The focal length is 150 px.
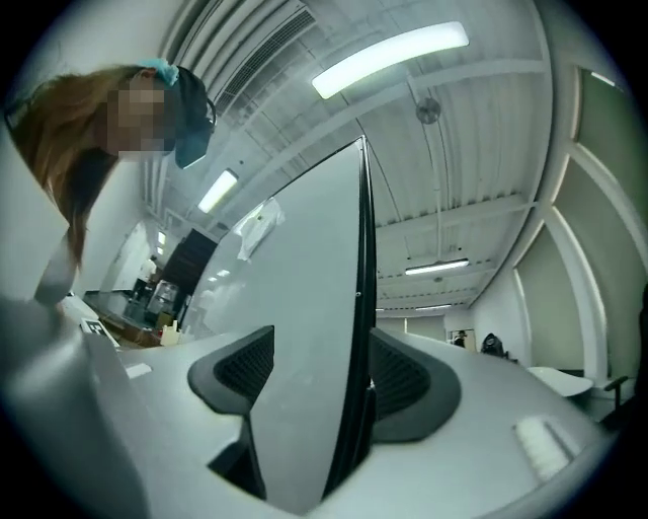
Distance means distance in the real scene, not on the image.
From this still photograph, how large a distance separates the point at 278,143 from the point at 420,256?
2.777m

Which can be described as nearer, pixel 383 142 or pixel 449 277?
pixel 383 142

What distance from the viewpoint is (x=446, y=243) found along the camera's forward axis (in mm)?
2173

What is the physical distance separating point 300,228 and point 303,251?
0.071 metres

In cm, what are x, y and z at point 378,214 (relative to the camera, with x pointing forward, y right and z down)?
(202.6, 76.7, -56.9)

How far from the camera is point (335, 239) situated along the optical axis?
0.219 m

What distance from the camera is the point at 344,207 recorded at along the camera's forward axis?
245 millimetres

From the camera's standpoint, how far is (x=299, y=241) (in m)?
0.287

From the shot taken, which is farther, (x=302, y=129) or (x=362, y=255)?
(x=302, y=129)

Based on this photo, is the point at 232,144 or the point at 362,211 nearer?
the point at 362,211

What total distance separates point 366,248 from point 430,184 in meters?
1.920

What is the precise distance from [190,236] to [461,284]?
6.572 m

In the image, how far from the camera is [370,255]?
0.183 m

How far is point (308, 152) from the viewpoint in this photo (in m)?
1.417

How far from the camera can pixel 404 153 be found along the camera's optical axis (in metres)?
1.251

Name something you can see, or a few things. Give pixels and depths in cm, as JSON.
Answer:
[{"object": "whiteboard", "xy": [305, 303], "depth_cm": 20.2}]

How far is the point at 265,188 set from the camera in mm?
1900

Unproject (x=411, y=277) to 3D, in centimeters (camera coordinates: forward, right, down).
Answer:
(303.6, 191.6, 47.2)
